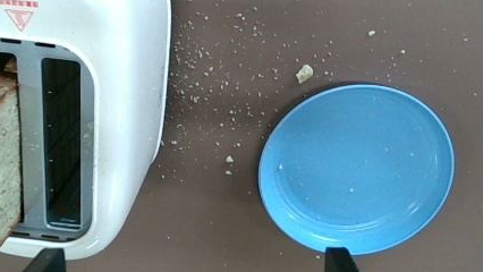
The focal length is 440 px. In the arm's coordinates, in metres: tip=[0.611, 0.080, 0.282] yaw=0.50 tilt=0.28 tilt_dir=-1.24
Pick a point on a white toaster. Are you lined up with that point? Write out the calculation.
White toaster: pixel (45, 98)
Spot straight below the gripper: (227, 50)
Offset right in the image ≈ -0.114 m
Offset up in the image ≈ 0.012 m, after correcting for the viewing angle (in raw pixels, the point is below the landing spot)
Image right, in the arm's axes = (cos(yaw), sin(yaw)) = (cos(0.50), sin(0.50)) = (0.878, 0.479)
Image up, in the arm's axes = (-sin(yaw), cos(yaw)) = (-0.479, 0.878)
Move = offset right × image right + offset up × image up = -0.114 × (0.878, 0.479) + 0.012 × (-0.479, 0.878) = (-0.106, -0.044) m
New position = tip + move = (0.611, 0.080) + (-0.106, -0.044) = (0.505, 0.036) m
Length of the move = √((-0.106)² + (-0.044)²) = 0.115 m
Lined up (within 0.02 m)? 0.115 ≥ 0.02, so no
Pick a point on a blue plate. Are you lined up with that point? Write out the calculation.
Blue plate: pixel (357, 168)
Spot straight below the gripper: (227, 50)
Offset right in the image ≈ 0.138 m
Offset up in the image ≈ -0.128 m
Image right, in the arm's axes = (cos(yaw), sin(yaw)) = (cos(0.50), sin(0.50)) = (0.878, 0.479)
Image up, in the arm's axes = (-sin(yaw), cos(yaw)) = (-0.479, 0.878)
Move = offset right × image right + offset up × image up = 0.138 × (0.878, 0.479) + (-0.128) × (-0.479, 0.878) = (0.182, -0.046) m
New position = tip + move = (0.611, 0.080) + (0.182, -0.046) = (0.793, 0.034) m
Length of the move = √(0.182² + (-0.046)²) = 0.188 m
Lined up (within 0.02 m)? 0.188 ≥ 0.02, so no
